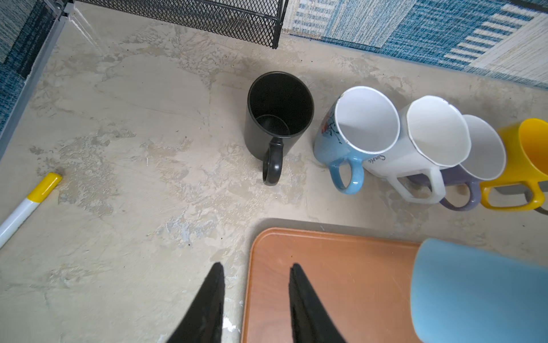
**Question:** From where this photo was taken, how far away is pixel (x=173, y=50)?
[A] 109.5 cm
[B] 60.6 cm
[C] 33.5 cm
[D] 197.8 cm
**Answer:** C

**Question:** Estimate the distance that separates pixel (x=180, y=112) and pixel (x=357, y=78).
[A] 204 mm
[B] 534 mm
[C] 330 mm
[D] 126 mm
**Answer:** C

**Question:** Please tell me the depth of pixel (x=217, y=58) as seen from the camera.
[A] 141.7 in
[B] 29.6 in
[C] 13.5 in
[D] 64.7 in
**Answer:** C

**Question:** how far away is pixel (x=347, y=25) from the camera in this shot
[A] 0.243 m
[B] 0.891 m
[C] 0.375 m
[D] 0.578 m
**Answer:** C

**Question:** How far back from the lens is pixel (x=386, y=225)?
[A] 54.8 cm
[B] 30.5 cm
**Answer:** B

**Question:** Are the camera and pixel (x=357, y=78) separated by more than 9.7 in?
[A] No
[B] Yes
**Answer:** B

